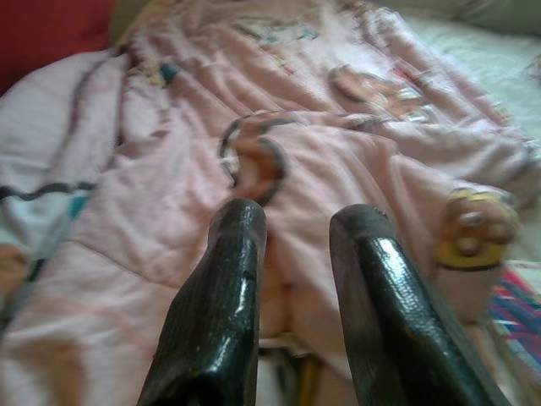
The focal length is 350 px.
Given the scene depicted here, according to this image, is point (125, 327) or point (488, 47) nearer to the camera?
point (125, 327)

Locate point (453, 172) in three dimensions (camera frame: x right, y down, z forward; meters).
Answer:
(0.199, -0.033, 0.368)

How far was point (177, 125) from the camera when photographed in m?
0.402

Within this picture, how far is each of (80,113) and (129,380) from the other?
269mm

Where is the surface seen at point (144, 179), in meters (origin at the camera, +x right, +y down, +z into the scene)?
(-0.115, -0.021, 0.312)

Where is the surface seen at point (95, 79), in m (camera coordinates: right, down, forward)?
(-0.216, -0.153, 0.418)

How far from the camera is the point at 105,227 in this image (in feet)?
0.852

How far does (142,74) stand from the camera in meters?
0.480

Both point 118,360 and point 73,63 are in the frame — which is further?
point 73,63

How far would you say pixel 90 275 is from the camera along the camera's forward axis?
23.2 cm

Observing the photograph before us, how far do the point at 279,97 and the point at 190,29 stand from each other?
0.295 metres

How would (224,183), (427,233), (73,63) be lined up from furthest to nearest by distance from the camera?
1. (73,63)
2. (224,183)
3. (427,233)

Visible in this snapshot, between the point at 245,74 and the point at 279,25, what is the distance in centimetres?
32.7

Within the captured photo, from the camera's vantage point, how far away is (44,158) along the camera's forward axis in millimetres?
279

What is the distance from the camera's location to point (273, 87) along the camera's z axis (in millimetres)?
536

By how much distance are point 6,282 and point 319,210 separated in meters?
0.207

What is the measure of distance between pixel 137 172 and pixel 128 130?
7.3cm

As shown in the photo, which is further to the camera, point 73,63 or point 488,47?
point 488,47

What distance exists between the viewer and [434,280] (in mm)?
263

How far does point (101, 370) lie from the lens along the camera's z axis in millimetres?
195

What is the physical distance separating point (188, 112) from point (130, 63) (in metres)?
0.147

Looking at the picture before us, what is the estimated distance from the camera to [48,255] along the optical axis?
0.232 metres

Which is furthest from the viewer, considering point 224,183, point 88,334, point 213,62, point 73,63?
point 213,62
